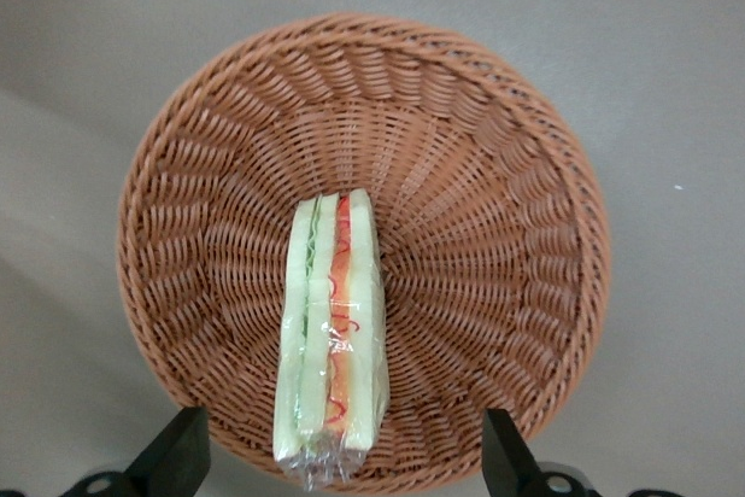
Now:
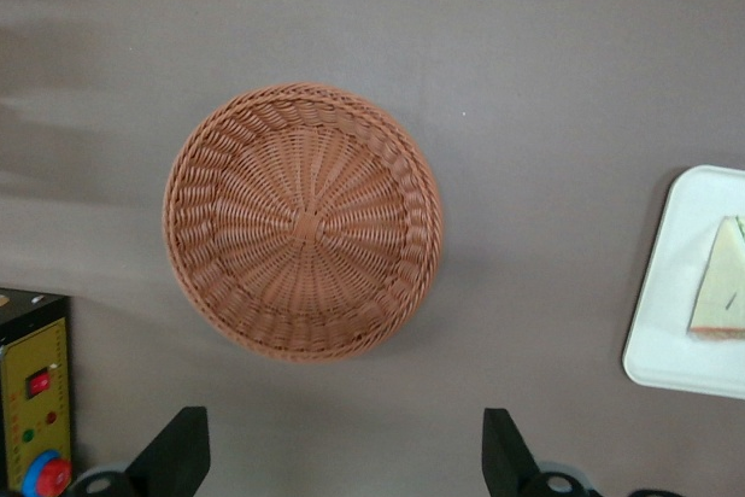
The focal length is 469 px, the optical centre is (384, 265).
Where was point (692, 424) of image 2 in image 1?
out of view
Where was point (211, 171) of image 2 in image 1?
[237, 127]
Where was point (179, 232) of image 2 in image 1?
[147, 209]
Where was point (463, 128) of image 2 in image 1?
[667, 210]
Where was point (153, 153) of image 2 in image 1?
[155, 60]
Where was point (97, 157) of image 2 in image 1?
[59, 30]
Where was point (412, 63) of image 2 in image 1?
[636, 74]
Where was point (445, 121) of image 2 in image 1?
[644, 188]
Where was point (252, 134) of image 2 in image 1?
[328, 91]
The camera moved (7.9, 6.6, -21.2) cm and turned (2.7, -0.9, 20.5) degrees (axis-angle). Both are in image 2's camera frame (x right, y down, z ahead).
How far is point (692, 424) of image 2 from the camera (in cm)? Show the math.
Match in image 1: out of view, so can't triangulate
Estimated depth ≈ 59.2 cm
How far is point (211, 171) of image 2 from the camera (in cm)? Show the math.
Match in image 1: (237, 127)
Lens distortion: small
Without the rotation = (237, 127) rotated by (-2.7, 0.9, -20.5) degrees = (212, 209)
Shift in y = 209 − 171 = 38 px
Pixels from centre = 209 − 265 = -56 px
Depth = (focal length × move down − pixels from centre × move ahead) / shift = (469 × 6.6 − (-56) × (-21.2)) / 38 = (3095.4 − 1187.2) / 38 = 1908.2 / 38 = 50.2 cm
